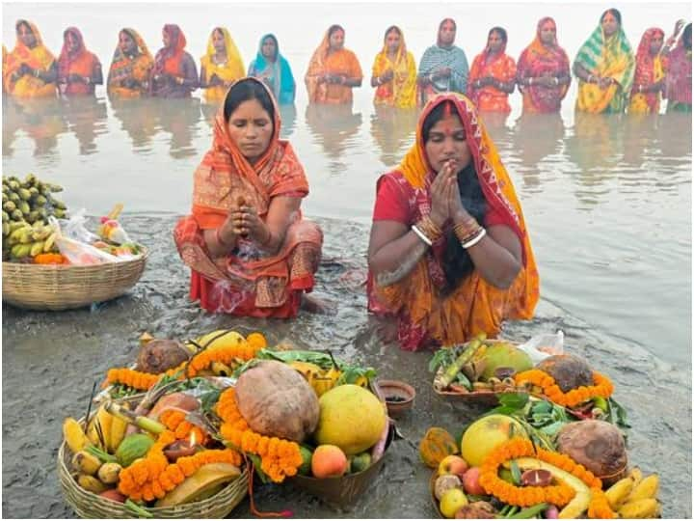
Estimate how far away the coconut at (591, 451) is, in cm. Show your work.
Opposite edges: (556, 449), (626, 449)
Physical span ≈ 26.2 cm
Span in pixels = 626 - 556 = 70 px
Focal length ≈ 720 px
Depth = focal length * physical span / span in pixels = 720 * 26.2 / 70 = 269.5 cm
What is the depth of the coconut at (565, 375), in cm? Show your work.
Opposite edges: (537, 367), (591, 368)
Physical span ≈ 24.7 cm
Span in pixels = sqrt((591 - 537)^2 + (368 - 367)^2) = 54 px
Depth = focal length * physical span / span in pixels = 720 * 24.7 / 54 = 329.3 cm
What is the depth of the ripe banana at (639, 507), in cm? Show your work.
Opposite edges: (619, 509), (660, 509)
Physical span ≈ 14.3 cm
Span in pixels = 660 - 619 = 41 px
Depth = focal length * physical span / span in pixels = 720 * 14.3 / 41 = 251.1 cm
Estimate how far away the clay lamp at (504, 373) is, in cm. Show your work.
Opposite edges: (494, 374), (515, 372)
Physical span ≈ 10.4 cm
Span in pixels = sqrt((515 - 494)^2 + (374 - 372)^2) = 21 px
Depth = focal length * physical span / span in pixels = 720 * 10.4 / 21 = 356.6 cm
